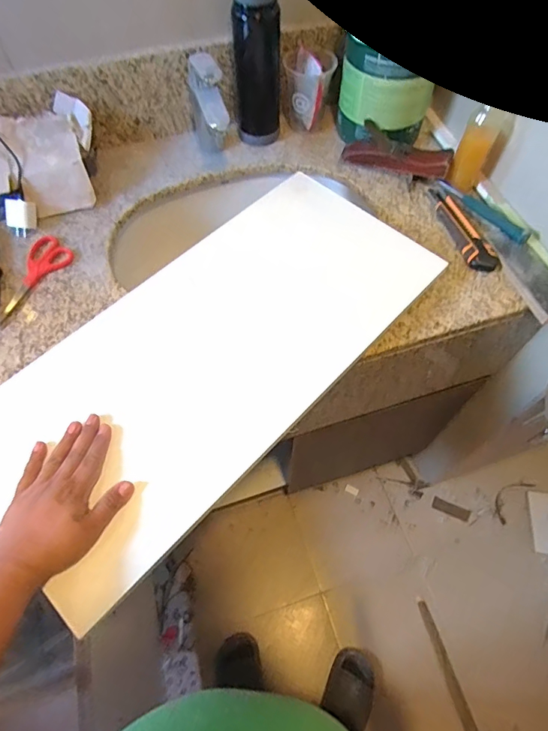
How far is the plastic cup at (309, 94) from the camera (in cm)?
82.4
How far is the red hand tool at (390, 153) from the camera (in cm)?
77.9
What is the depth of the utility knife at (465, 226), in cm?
72.7
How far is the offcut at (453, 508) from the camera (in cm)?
136.0
